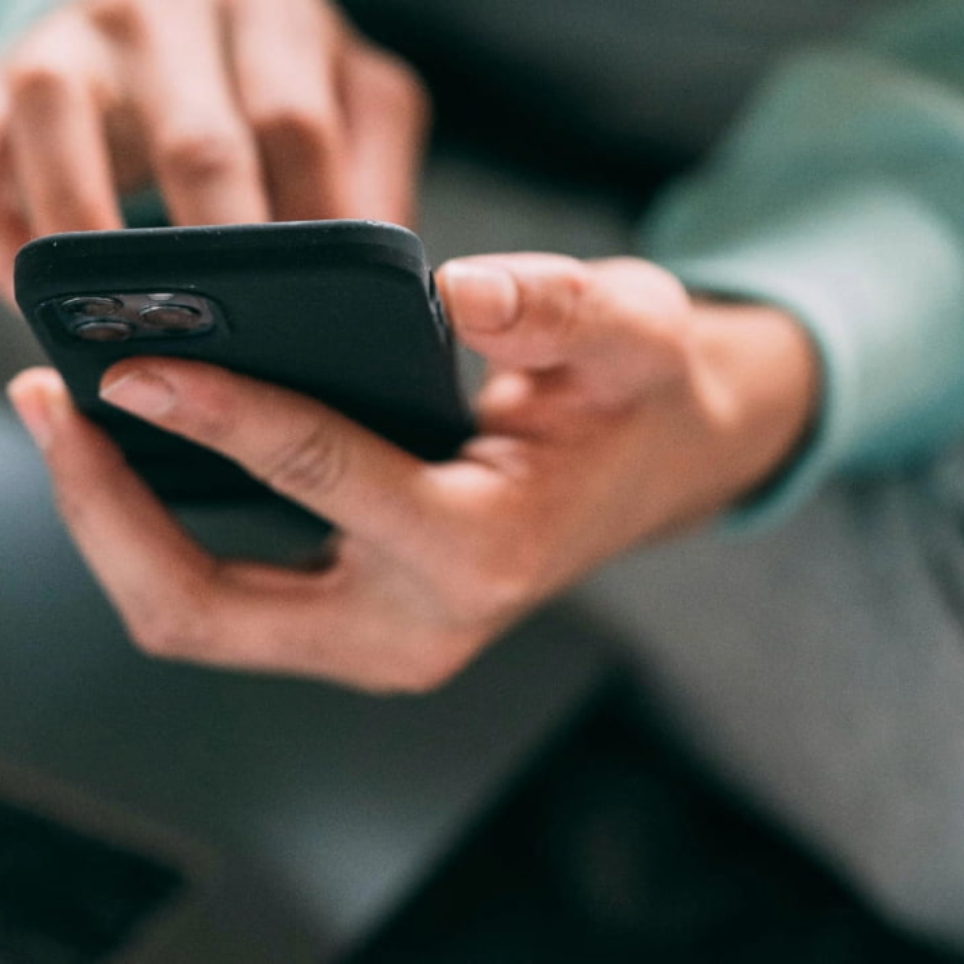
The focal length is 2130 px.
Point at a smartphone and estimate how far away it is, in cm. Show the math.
Position in the image: (252, 328)
Opposite edges: (19, 300), (454, 355)
Span in the image = sqrt((454 - 19)^2 + (355 - 300)^2) = 438 px
True span ≈ 7.8 cm
Distance = focal length * true span / span in the image = 2130 * 7.8 / 438 = 37.9 cm
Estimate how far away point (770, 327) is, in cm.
47.6
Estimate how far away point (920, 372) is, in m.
0.505
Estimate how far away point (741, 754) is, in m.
0.513
